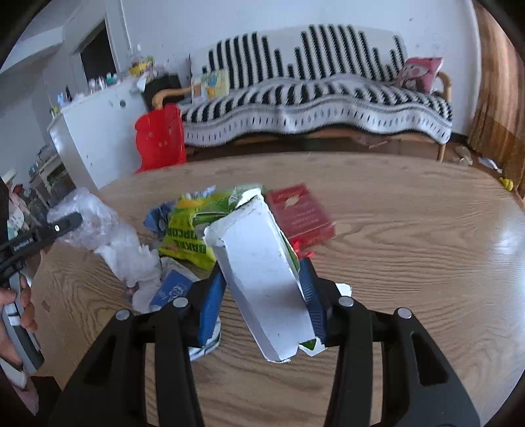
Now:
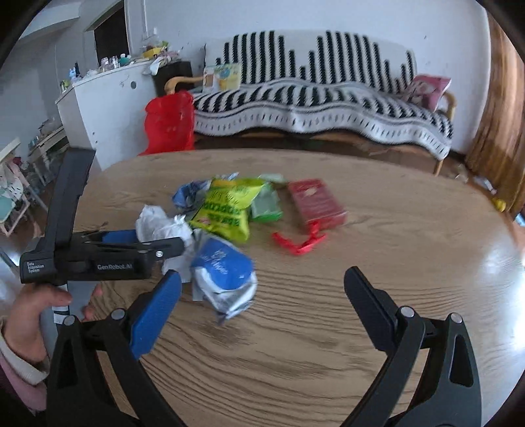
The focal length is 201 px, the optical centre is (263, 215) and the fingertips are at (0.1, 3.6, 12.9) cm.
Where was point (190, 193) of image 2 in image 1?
[162, 216]
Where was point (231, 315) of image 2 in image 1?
[195, 357]
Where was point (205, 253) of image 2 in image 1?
[163, 288]
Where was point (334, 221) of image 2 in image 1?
[321, 235]
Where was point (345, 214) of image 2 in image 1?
[335, 225]
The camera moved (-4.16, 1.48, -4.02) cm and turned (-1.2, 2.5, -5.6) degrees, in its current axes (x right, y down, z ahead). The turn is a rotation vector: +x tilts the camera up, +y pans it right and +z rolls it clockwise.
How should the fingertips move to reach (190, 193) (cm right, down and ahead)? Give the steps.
In image 1: (162, 216)
Lens distortion: too large to triangulate
Depth ≈ 28.3 cm
Right of the camera ≈ -10.9 cm
Down from the camera ≈ -3.2 cm
Offset = (right, down, depth) − fingertips = (-10.9, -3.2, 28.3) − (0.1, 3.6, 12.9) = (-11.0, -6.8, 15.4) cm
Would closing now pinch that exact spot? no
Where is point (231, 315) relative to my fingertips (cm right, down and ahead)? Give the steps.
In image 1: (195, 357)
Lens distortion: too large to triangulate
Depth ≈ 16.9 cm
Right of the camera ≈ -3.0 cm
Down from the camera ≈ 9.3 cm
Offset = (right, down, depth) − fingertips = (-3.0, 9.3, 16.9) − (0.1, 3.6, 12.9) = (-3.1, 5.7, 4.0) cm
Would closing now pinch that exact spot? no
